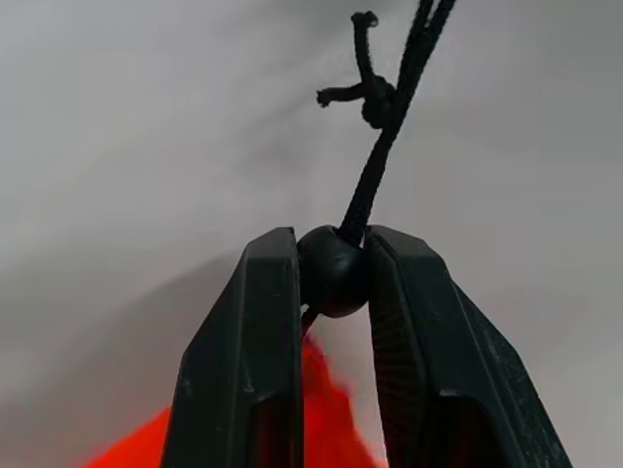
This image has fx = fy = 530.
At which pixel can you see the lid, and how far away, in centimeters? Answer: I don't see any lid in this image.
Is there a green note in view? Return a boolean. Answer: false
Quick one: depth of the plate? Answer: I don't see a plate.
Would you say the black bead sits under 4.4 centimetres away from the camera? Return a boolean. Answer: false
